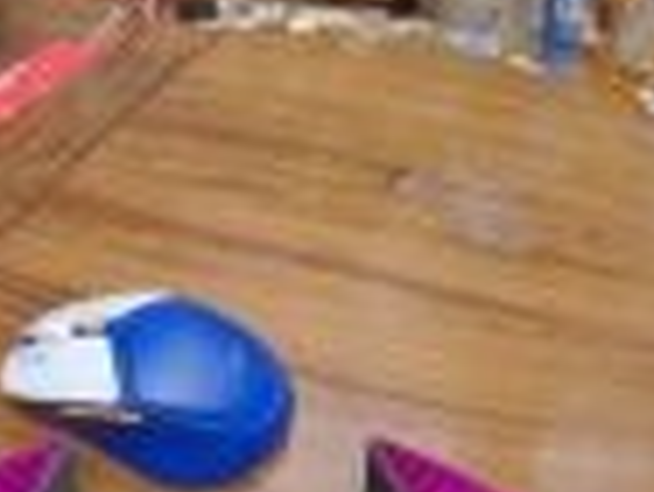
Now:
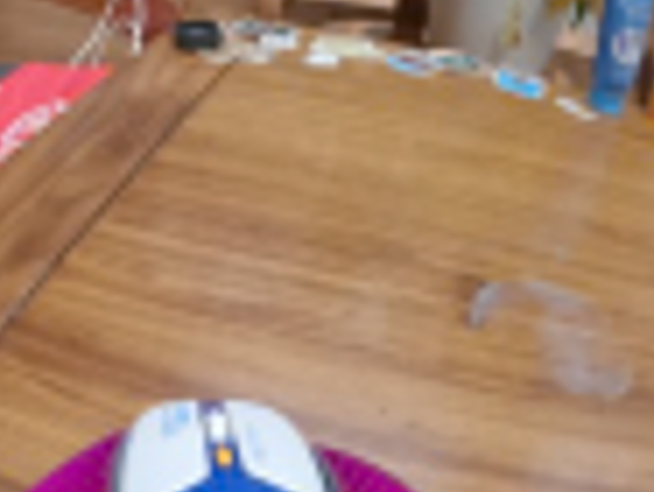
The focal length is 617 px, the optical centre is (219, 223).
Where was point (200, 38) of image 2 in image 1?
[199, 10]
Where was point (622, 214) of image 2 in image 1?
[549, 136]
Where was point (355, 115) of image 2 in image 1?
[323, 65]
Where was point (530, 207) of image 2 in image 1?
[463, 127]
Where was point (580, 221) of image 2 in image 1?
[507, 138]
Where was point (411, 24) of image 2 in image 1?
[405, 10]
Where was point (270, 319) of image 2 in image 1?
[238, 189]
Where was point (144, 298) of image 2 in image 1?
[145, 176]
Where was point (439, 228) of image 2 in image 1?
[380, 138]
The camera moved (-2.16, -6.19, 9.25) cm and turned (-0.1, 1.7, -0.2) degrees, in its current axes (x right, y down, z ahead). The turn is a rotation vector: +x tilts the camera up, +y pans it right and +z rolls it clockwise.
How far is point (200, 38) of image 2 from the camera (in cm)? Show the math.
Match in image 1: (199, 10)
Lens distortion: too large to triangulate
Estimated depth ≈ 51.4 cm
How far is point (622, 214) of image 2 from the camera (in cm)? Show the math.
Match in image 1: (549, 136)
Lens distortion: too large to triangulate
Estimated depth ≈ 34.5 cm
